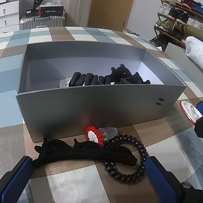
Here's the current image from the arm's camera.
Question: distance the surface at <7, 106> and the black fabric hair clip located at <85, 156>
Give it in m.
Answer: 0.119 meters

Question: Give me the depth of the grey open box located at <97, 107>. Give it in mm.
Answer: 112 millimeters

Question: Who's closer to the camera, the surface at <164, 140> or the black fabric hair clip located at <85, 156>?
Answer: the black fabric hair clip located at <85, 156>

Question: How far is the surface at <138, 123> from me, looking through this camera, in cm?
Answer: 16.7 centimeters

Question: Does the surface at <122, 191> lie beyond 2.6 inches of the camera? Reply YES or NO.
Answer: YES

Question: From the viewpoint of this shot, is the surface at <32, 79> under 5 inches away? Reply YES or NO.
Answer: NO

